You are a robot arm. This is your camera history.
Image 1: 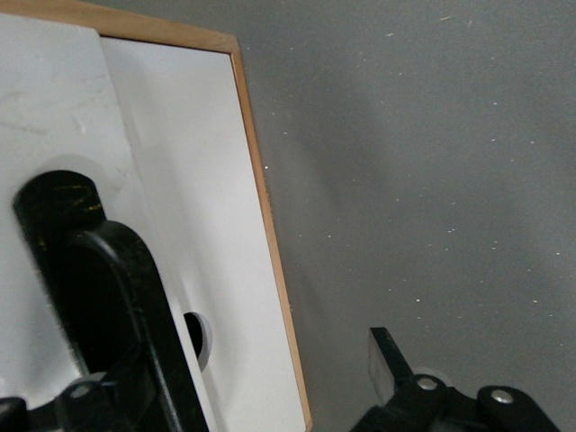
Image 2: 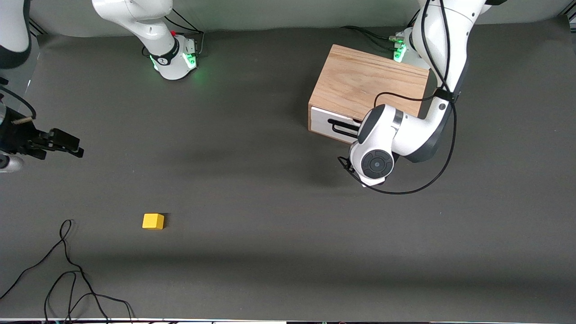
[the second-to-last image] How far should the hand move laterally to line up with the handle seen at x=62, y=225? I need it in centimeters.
Roughly 8.0 centimeters to the left.
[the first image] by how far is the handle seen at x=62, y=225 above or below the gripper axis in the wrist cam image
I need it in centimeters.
6.2 centimeters up relative to the gripper axis.
